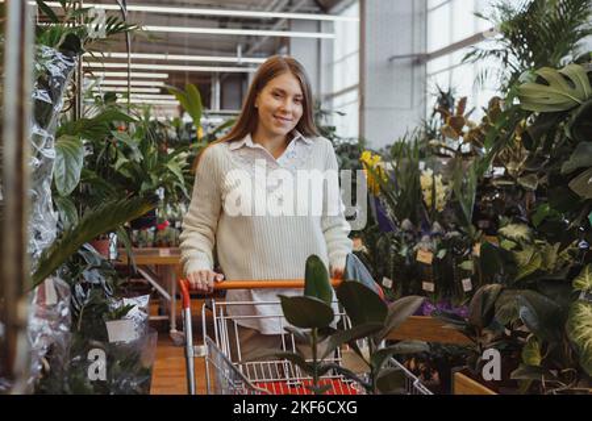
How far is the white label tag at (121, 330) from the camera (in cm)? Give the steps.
Opposite edges: (107, 330), (137, 331)
Physical span: about 6.9 cm
Span in the image = sqrt((137 - 107)^2 + (331 - 330)^2) = 30 px
Focal length: about 840 px
Depth = focal length * physical span / span in the image = 840 * 6.9 / 30 = 193.2 cm
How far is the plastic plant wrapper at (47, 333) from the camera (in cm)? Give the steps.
Opposite edges: (59, 277), (34, 390)
Physical span: about 19.9 cm
Span in the image = sqrt((59 - 34)^2 + (390 - 277)^2) = 116 px
Depth = focal length * physical span / span in the image = 840 * 19.9 / 116 = 144.1 cm
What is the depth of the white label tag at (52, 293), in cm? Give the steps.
Opposite edges: (50, 277), (51, 305)
Physical span: about 4.7 cm
Span in the image = sqrt((51 - 50)^2 + (305 - 277)^2) = 28 px
Depth = focal length * physical span / span in the image = 840 * 4.7 / 28 = 141.0 cm
